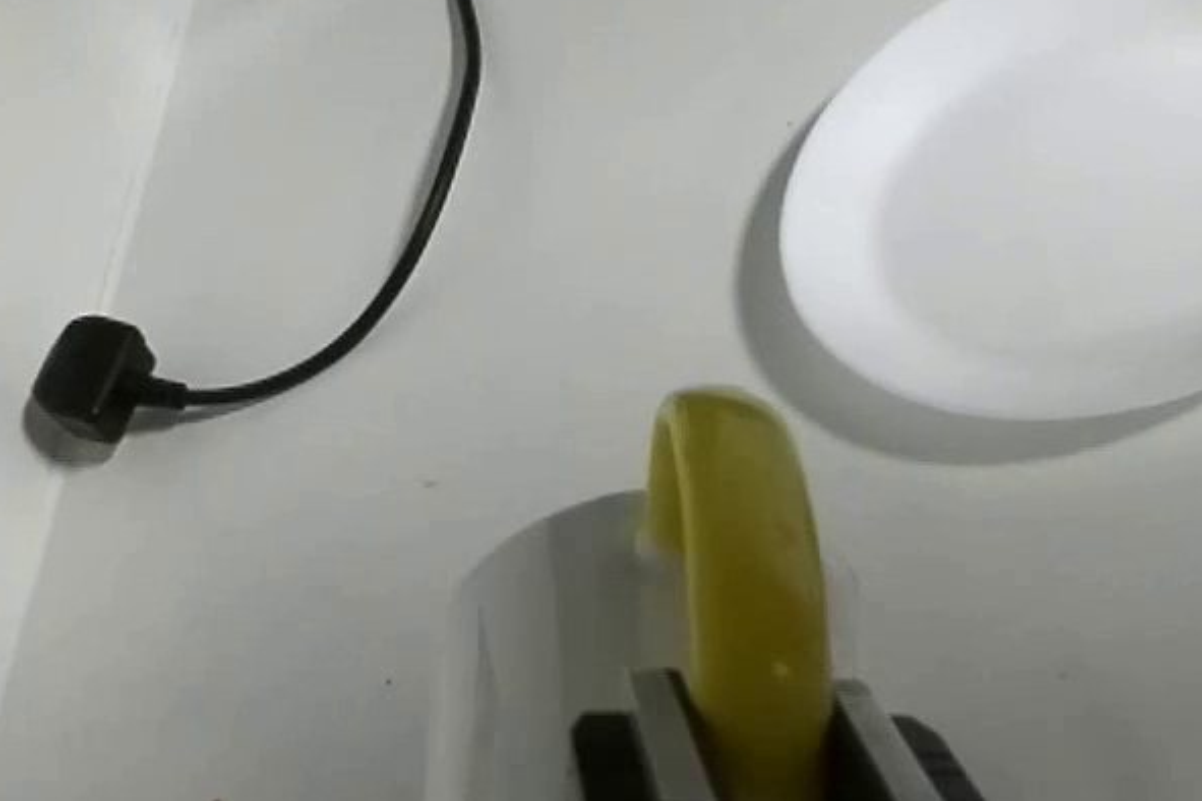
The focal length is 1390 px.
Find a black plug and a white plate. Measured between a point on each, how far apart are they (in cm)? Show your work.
Black plug: pixel (92, 385), depth ≈ 58.3 cm
White plate: pixel (1121, 171), depth ≈ 43.1 cm
Gap in the image plane ≈ 36.3 cm
Depth gap = 58.3 − 43.1 = 15.2 cm
Straight-line distance = √(gap in the image plane² + depth gap²) = √(36.3² + 15.2²) = 39.4 cm
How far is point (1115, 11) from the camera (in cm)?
45.4
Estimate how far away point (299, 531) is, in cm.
53.7
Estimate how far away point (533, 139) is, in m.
0.578
